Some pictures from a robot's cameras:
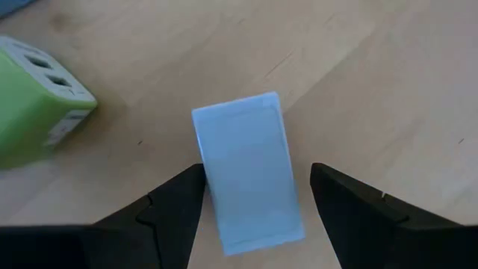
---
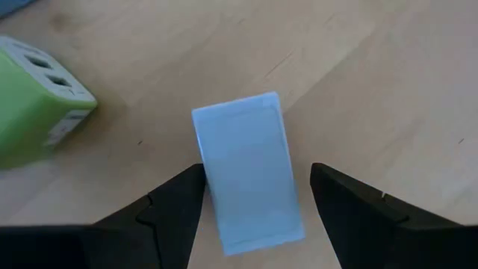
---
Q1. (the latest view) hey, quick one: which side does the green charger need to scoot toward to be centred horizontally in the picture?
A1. Right

